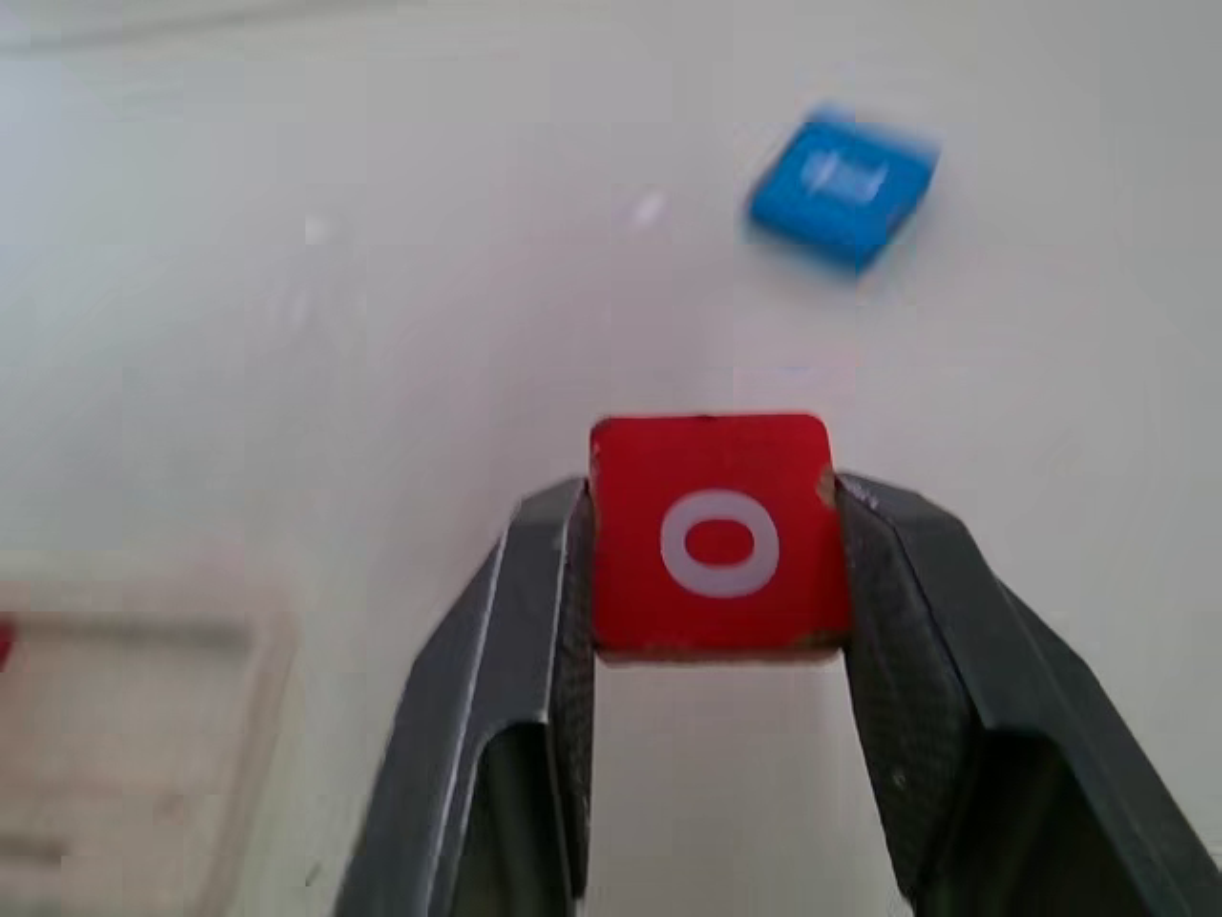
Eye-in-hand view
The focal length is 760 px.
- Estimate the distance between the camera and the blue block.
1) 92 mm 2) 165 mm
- 2
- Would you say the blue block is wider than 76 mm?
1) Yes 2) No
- 2
